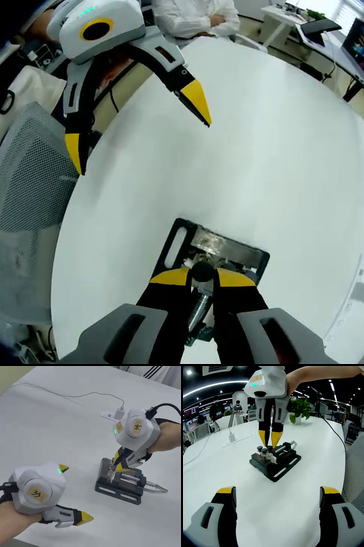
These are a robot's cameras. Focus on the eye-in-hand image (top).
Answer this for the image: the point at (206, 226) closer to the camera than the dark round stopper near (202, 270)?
No.

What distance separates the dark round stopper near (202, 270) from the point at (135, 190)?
About 145 mm.

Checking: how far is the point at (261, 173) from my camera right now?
About 212 mm.

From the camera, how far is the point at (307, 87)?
About 266 mm.

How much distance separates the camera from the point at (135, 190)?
About 219 mm.

